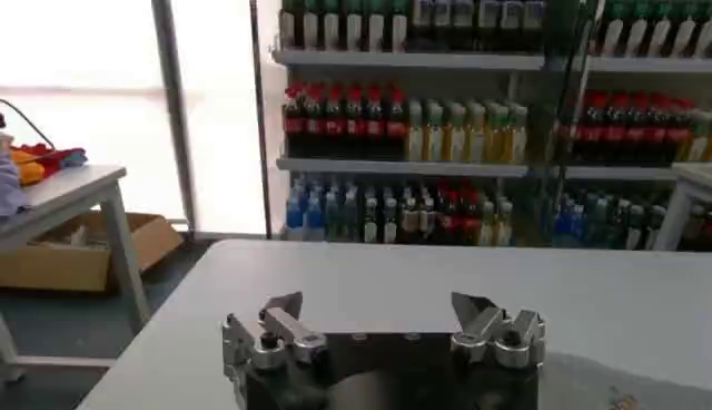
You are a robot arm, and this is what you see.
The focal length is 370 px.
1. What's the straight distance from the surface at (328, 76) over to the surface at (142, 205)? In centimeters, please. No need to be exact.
139 centimeters
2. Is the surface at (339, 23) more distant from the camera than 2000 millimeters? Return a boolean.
False
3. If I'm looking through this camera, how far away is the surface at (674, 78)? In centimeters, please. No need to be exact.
149 centimeters
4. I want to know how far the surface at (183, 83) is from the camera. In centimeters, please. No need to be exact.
186 centimeters
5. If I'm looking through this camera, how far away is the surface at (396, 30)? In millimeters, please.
1182 millimeters
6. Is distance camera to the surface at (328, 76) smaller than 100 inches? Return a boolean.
True
